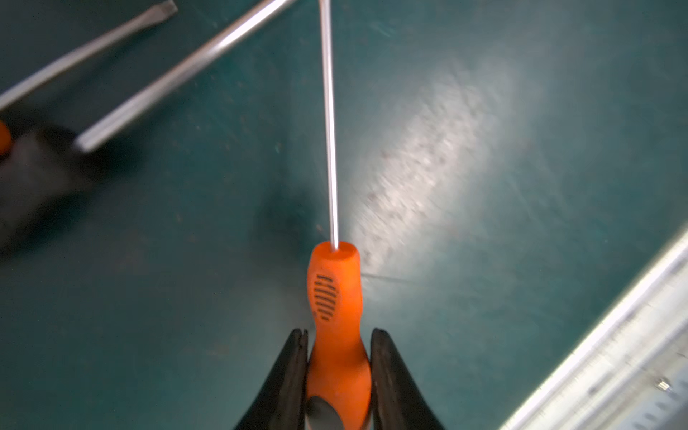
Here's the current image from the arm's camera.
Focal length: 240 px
### The spot at pixel (95, 306) — depth in m?
0.109 m

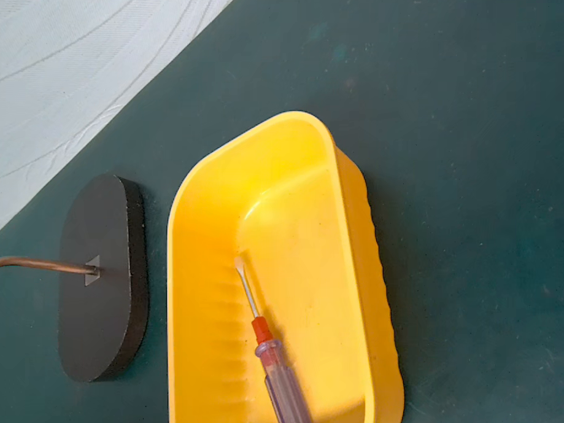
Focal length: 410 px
### The storage box at (199, 344) — depth in m?
0.353 m

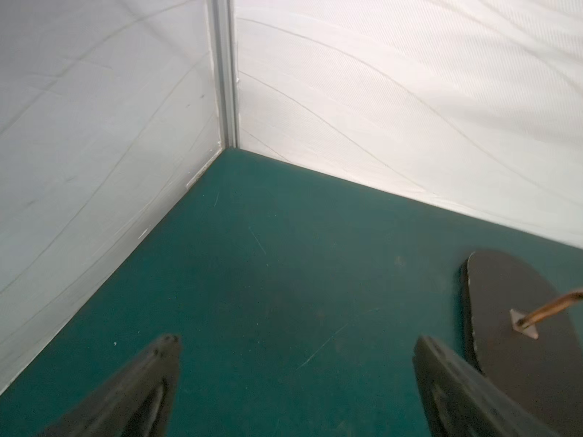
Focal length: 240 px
### The hook stand at (519, 325) — depth in m?
0.273 m

